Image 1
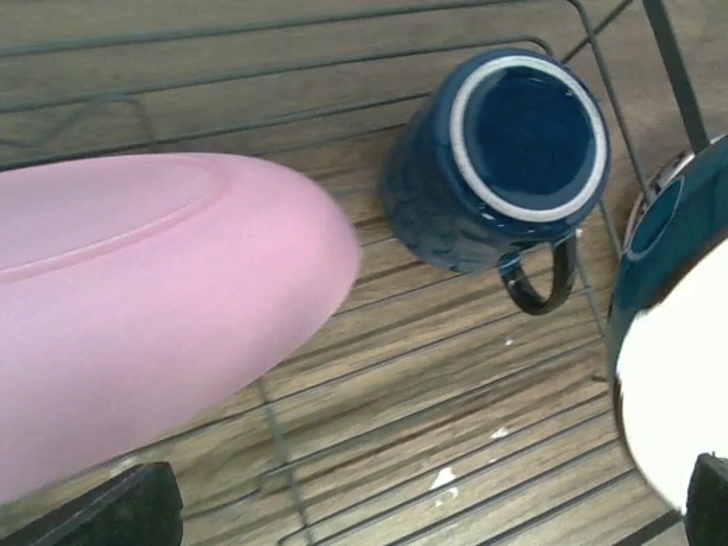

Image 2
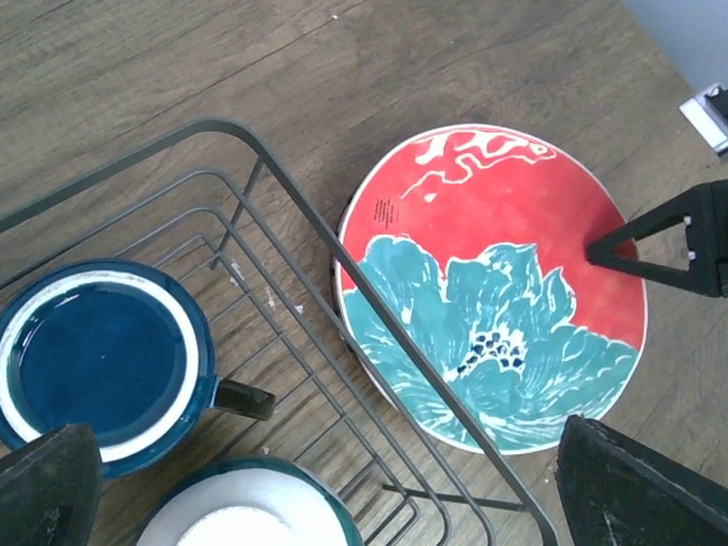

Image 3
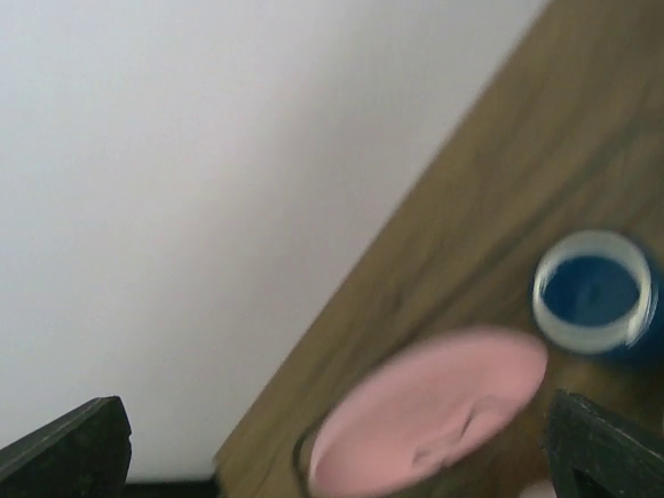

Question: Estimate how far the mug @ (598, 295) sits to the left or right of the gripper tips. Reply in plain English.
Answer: Relative to the jaws, the side-to-side position of the mug @ (598, 295) is 171 mm right.

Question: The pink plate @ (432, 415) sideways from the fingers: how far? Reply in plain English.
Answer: For the fingers to line up with the pink plate @ (432, 415), the hand should shift 80 mm right.

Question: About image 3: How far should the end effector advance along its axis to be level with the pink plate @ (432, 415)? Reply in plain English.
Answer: The along-axis distance from the fingertips to the pink plate @ (432, 415) works out to 205 mm.

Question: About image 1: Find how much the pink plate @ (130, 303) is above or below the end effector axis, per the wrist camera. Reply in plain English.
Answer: The up/down move of the end effector in its own frame that lines it up with the pink plate @ (130, 303) is 22 mm up.

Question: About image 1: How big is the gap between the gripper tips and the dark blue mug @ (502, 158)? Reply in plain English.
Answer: The distance separating the dark blue mug @ (502, 158) from the fingertips is 155 mm.

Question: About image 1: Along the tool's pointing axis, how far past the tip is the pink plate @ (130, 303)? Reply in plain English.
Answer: Along the gripper's pointing direction, the pink plate @ (130, 303) lies ahead of the fingertips by 30 mm.

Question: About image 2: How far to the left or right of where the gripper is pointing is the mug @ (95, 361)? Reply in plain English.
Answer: I need to move sideways to line up with the mug @ (95, 361), and the move is 86 mm left.

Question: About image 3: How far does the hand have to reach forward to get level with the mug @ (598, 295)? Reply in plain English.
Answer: Looking down the gripper's axis, the fingertips are behind the mug @ (598, 295) by 180 mm.

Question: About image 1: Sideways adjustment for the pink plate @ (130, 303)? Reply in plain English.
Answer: Seen from the wrist camera, the pink plate @ (130, 303) is offset from the fingertips by 63 mm left.

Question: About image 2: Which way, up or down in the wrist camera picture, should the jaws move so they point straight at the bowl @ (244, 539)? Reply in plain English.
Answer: To be aimed dead at the bowl @ (244, 539), I should move in my camera view down.

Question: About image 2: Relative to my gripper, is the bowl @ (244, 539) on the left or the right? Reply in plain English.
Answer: To line up with the bowl @ (244, 539), the gripper must shift left.

